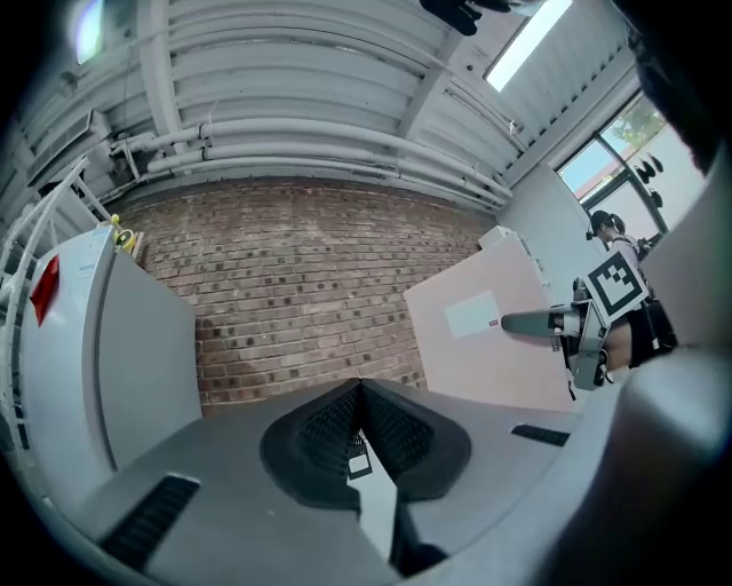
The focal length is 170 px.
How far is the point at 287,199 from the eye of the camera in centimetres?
109.5

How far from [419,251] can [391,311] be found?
590mm

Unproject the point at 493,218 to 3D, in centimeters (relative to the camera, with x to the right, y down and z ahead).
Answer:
(210.9, -122.3, 231.5)

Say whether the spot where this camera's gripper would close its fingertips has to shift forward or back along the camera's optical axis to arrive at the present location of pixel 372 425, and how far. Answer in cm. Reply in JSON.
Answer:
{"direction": "back", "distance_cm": 2.3}

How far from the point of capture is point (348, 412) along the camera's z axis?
88 millimetres

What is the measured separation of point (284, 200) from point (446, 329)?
128.9 centimetres

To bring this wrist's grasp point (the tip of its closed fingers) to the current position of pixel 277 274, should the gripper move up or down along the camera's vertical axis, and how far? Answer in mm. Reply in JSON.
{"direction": "up", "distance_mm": 154}

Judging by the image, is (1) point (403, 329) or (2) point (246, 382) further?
(1) point (403, 329)

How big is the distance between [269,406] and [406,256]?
125.8cm

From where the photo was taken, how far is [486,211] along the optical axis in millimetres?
2299

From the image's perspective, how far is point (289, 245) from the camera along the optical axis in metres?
0.964

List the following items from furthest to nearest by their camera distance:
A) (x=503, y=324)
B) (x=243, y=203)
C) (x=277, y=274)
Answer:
1. (x=243, y=203)
2. (x=277, y=274)
3. (x=503, y=324)

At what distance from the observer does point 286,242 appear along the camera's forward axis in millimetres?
967

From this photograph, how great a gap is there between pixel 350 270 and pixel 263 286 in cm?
49.7

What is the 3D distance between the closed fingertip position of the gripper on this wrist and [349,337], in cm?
79.4

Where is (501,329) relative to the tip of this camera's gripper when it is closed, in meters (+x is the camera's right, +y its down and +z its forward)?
(0.200, 0.002, 0.110)

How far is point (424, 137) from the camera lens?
141.9 centimetres

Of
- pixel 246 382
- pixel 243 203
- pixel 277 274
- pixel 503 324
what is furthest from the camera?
pixel 243 203

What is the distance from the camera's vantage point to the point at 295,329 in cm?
80.4

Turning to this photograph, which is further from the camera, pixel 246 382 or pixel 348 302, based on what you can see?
pixel 348 302

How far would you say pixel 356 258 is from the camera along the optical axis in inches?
42.53

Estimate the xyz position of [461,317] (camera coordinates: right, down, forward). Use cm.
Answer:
(16.9, 4.3, 27.6)

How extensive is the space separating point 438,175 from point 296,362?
1.978m

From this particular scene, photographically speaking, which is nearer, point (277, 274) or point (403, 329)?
point (277, 274)

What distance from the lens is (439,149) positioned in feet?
5.140

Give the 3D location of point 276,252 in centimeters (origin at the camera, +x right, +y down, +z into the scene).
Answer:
(-50.9, -23.3, 92.0)

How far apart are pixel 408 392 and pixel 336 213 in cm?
128.4
